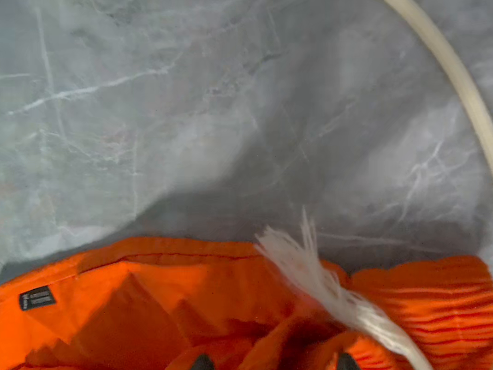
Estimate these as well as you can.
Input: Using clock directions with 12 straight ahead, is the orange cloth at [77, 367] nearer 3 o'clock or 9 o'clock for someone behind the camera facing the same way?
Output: 9 o'clock
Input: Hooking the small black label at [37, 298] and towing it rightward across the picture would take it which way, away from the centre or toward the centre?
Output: toward the centre
